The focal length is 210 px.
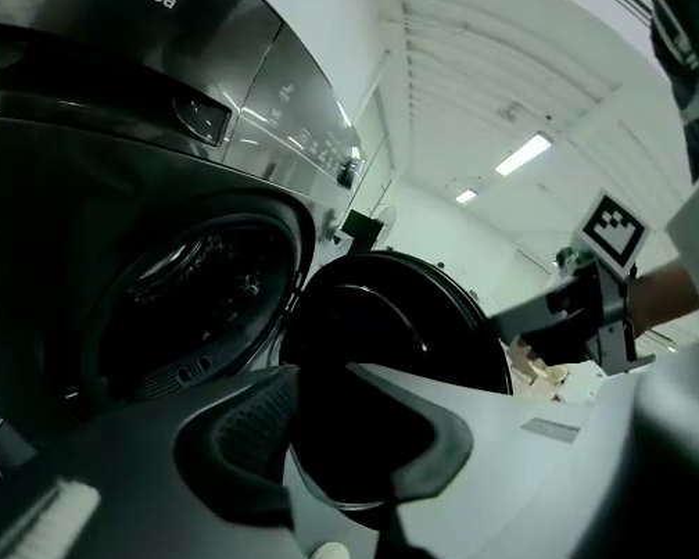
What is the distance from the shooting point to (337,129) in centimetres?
25.1

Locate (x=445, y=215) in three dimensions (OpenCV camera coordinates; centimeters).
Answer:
(281.4, -179.3, 569.6)

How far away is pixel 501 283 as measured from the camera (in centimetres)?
568.3

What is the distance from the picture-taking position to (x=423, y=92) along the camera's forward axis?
2.11m

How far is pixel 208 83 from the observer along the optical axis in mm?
83

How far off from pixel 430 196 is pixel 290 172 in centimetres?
640.2

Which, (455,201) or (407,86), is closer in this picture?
(407,86)

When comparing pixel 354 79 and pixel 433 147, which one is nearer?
pixel 354 79

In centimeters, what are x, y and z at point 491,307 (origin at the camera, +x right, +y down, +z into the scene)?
(429.1, 88.6, 583.0)

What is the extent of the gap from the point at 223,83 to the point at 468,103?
3.11 metres

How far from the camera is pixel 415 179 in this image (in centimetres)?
566.1

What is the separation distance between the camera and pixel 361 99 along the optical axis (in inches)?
63.71

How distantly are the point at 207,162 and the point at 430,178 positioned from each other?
623.3cm

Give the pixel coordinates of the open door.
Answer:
(393, 339)

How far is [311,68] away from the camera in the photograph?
14.6 centimetres

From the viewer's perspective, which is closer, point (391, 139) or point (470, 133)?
point (470, 133)

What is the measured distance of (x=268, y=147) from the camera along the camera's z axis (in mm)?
162

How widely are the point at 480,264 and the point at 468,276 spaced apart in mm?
517
